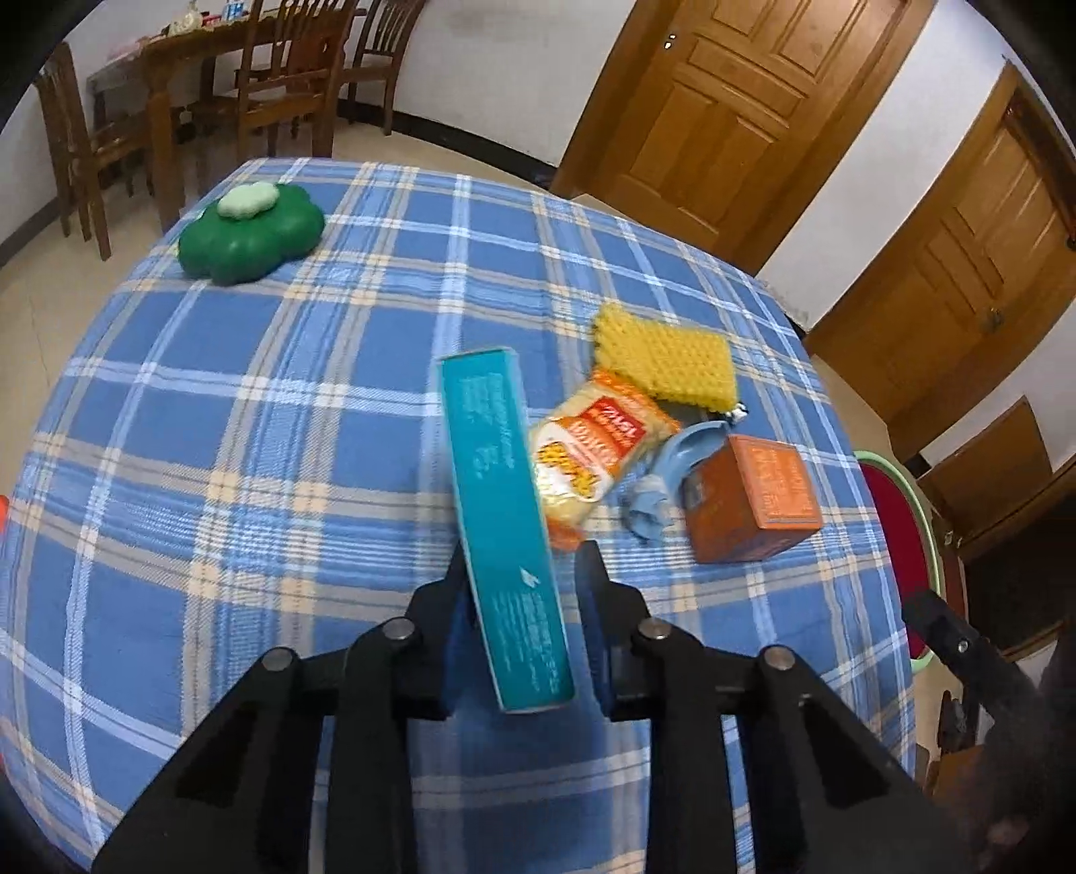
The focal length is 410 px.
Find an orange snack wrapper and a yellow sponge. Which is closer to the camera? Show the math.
Orange snack wrapper: pixel (599, 432), depth ≈ 16.7 cm
Yellow sponge: pixel (685, 365), depth ≈ 21.1 cm
Comparison: 16.7 < 21.1
Answer: orange snack wrapper
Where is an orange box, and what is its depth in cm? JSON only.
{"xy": [748, 499], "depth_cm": 14.7}
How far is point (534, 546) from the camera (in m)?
0.095
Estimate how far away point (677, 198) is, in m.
1.593
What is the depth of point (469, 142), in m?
1.599
